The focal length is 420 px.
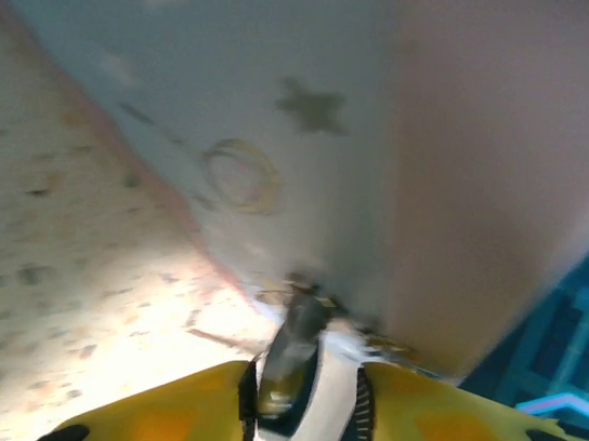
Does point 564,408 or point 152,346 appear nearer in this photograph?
point 152,346

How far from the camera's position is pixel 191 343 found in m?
0.138

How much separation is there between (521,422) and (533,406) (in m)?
0.644

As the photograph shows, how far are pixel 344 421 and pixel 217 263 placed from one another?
52.1cm

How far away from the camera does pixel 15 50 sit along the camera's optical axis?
0.063 m

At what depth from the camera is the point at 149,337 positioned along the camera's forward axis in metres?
0.117

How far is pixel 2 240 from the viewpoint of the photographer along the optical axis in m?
0.071

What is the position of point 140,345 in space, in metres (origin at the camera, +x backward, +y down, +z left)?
(-0.115, 0.034, 0.042)

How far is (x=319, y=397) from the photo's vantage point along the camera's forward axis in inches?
14.17

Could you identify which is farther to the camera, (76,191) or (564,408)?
(564,408)

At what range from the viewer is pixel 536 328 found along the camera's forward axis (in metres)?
0.596

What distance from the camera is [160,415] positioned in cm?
6.9

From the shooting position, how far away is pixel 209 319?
14.2 centimetres

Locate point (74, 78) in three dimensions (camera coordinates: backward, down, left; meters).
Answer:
(-0.069, -0.023, 0.036)

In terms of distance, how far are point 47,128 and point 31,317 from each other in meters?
0.038

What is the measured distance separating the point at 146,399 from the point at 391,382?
4.4 cm
